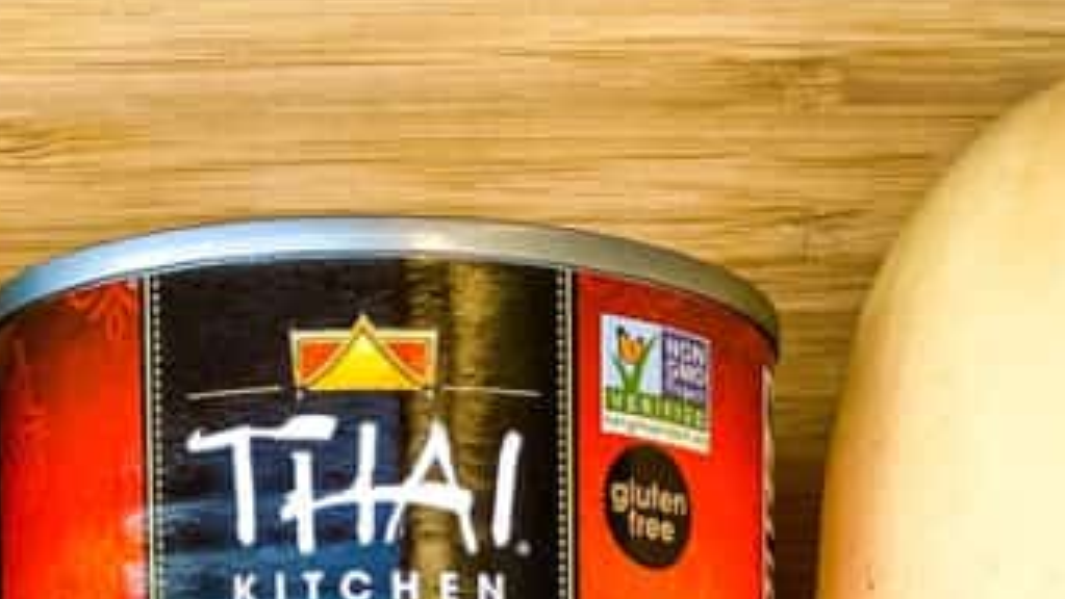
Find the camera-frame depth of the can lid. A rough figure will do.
Approximately 15 in.

